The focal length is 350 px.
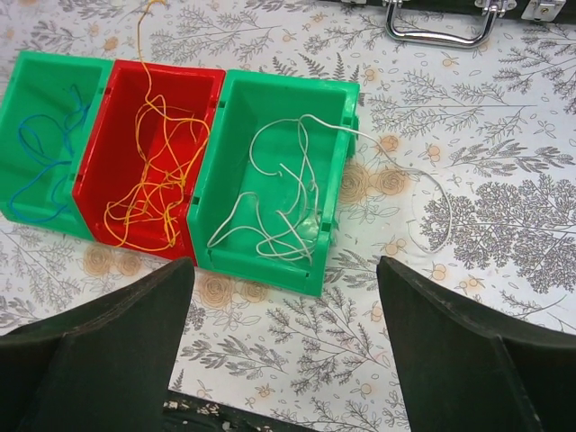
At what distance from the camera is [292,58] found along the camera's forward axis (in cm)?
39.7

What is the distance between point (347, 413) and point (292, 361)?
0.067 meters

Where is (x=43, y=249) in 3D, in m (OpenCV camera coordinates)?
(-0.289, 0.035, 0.414)

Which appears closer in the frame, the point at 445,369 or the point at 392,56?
the point at 445,369

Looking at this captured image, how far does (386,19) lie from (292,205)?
21.8 cm

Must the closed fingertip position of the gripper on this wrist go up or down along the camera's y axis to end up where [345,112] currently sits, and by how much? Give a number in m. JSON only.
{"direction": "up", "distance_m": 0.106}

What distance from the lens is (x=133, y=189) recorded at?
1.266 feet

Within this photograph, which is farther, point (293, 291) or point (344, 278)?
point (344, 278)

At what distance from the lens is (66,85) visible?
0.402m

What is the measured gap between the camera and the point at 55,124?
41.5cm

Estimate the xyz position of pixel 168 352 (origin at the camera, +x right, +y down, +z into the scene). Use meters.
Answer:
(-0.040, 0.045, 0.118)

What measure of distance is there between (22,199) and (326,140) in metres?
0.343

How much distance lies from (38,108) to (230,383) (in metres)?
0.365

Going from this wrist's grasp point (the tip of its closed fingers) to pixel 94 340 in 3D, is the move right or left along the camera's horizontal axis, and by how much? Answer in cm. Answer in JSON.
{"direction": "left", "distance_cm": 4.0}

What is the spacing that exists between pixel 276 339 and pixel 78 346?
29.0 cm

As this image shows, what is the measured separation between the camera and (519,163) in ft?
1.080

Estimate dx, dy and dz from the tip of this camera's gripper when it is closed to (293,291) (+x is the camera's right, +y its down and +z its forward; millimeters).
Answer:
(6, 45, 169)

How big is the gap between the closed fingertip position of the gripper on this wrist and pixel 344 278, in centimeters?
20.3

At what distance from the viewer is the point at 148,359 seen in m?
0.102

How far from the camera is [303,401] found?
32.7 cm

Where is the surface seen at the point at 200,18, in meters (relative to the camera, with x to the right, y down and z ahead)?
(-0.109, -0.249, 0.433)

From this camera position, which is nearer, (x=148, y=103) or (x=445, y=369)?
(x=445, y=369)

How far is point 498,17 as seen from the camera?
35.8 centimetres

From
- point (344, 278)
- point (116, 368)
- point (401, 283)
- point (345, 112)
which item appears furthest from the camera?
point (344, 278)

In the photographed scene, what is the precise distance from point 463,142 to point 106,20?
46.7 cm

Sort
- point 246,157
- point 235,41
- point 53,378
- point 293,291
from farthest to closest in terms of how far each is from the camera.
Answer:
point 235,41
point 246,157
point 293,291
point 53,378

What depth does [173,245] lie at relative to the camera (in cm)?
33.4
